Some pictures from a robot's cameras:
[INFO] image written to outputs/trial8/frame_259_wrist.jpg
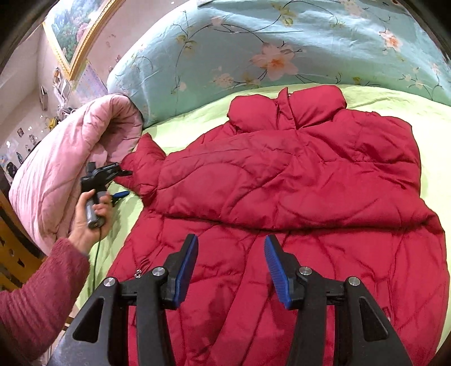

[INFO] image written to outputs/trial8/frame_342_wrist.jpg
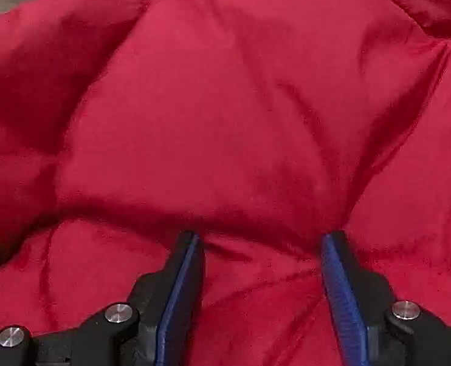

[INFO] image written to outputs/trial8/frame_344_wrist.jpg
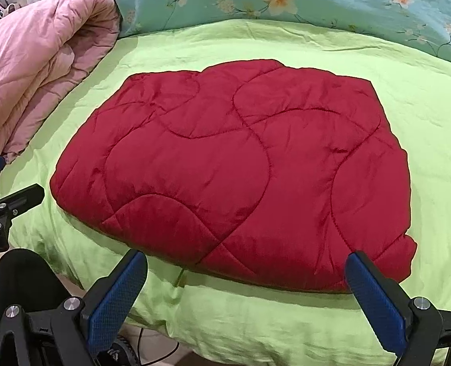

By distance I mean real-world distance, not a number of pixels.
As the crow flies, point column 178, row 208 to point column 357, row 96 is 27 cm.
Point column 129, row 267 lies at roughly 10 cm from the camera.
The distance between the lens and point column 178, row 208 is 24 cm.
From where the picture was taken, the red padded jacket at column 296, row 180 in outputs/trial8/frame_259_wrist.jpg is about 20 cm away.
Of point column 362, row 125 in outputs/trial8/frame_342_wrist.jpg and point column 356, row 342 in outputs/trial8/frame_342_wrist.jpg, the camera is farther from point column 362, row 125 in outputs/trial8/frame_342_wrist.jpg.
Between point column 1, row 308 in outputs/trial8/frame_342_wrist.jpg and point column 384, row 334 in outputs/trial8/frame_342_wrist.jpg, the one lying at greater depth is point column 1, row 308 in outputs/trial8/frame_342_wrist.jpg.
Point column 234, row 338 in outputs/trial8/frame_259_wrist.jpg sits 12 cm from the camera.
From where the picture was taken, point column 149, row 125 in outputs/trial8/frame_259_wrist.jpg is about 62 cm away.
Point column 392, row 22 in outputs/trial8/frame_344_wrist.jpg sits 42 cm from the camera.
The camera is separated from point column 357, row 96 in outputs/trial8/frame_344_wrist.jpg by 29 cm.
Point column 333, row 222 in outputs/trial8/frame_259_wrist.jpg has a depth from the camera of 15 cm.
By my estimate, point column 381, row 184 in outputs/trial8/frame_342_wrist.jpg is 11 cm from the camera.
